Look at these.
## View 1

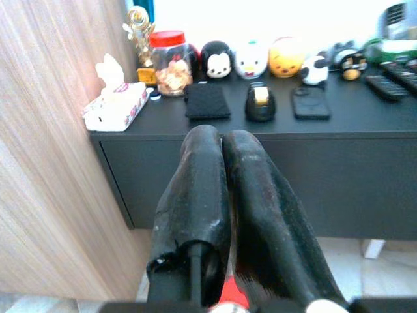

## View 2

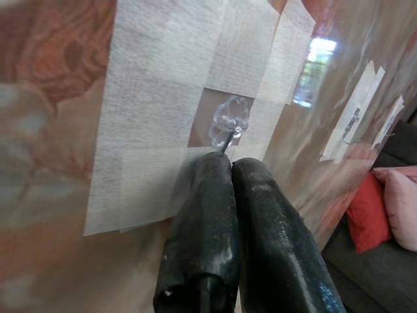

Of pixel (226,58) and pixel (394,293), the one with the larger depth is pixel (394,293).
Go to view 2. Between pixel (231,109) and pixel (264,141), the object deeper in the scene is pixel (264,141).
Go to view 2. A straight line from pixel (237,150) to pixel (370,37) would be 6.0 in long.
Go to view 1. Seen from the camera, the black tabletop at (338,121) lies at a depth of 22.2 in.
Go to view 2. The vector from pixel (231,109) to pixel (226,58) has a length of 0.9 in.
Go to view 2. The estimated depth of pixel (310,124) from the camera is 7.1 in.
